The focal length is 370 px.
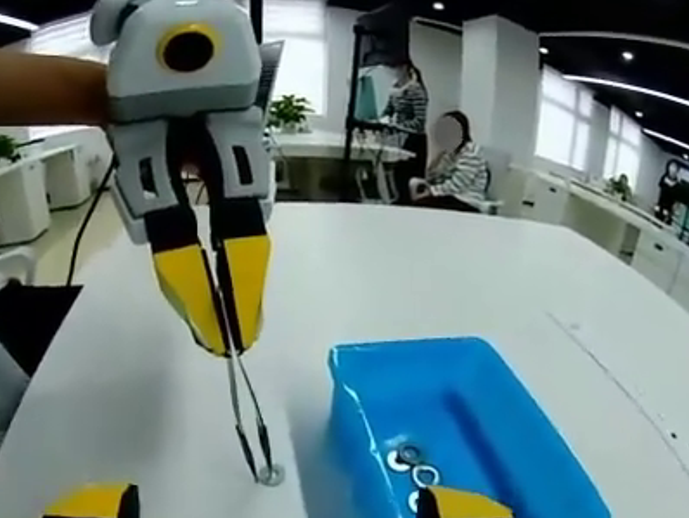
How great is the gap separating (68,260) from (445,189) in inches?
100.83

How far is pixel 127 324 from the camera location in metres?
0.30

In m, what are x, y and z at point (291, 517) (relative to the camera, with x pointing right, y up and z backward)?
(-0.024, -0.136, -0.158)

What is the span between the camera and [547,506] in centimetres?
15.4

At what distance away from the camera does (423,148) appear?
2393 millimetres

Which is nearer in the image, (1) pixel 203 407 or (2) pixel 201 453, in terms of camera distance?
(2) pixel 201 453

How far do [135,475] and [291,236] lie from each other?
43.1 cm

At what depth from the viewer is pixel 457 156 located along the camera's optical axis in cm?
217.4

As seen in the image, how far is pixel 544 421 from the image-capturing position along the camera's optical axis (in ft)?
0.59

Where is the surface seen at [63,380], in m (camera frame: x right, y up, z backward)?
(-0.221, -0.088, -0.215)

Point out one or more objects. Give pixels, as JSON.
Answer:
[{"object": "tweezers", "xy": [241, 397]}]

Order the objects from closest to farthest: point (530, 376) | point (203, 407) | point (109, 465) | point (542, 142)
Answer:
point (109, 465) < point (203, 407) < point (530, 376) < point (542, 142)

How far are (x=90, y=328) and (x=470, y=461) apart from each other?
346 mm

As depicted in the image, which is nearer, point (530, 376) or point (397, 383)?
point (397, 383)

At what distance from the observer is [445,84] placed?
4.17 m

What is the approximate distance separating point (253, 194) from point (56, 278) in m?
2.39

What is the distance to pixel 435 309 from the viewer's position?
399 millimetres

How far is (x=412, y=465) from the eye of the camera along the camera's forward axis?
19.7 centimetres
